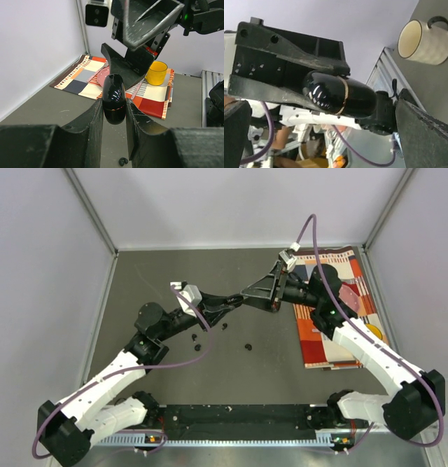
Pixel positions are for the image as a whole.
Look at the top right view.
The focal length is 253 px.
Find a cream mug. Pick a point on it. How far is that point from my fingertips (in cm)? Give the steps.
Where the fingertips would meet: at (323, 104), depth ~ 14.9 cm
Cream mug: at (425, 41), depth ~ 51.9 cm
Ahead = object depth - fingertip depth = 51.9 - 14.9 = 37.0 cm
Right of the fingertips ~ 20.1 cm
Down from the fingertips ~ -8.0 cm
Straight-line distance = sqrt(ahead**2 + right**2 + down**2) = sqrt(37.0**2 + 20.1**2 + (-8.0)**2) = 42.9 cm
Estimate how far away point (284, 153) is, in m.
3.266
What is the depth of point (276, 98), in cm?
21.5
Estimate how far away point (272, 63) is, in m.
0.246
